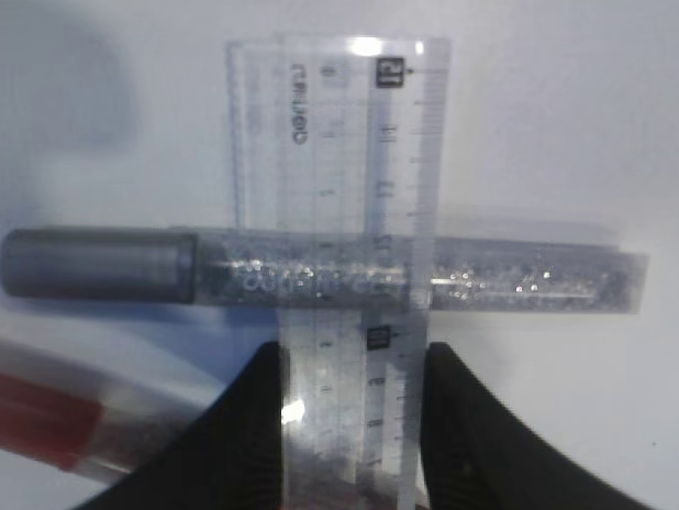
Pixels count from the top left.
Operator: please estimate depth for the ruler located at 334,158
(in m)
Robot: Roughly 0.11 metres
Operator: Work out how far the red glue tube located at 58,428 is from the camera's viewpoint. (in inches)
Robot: Roughly 4 inches
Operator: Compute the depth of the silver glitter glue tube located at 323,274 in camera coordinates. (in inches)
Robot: Roughly 4 inches
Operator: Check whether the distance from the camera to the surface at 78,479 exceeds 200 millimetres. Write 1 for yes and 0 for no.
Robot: 0
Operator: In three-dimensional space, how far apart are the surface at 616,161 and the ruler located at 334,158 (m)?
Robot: Roughly 0.06 metres
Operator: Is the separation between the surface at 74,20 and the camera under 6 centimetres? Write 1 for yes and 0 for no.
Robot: 0
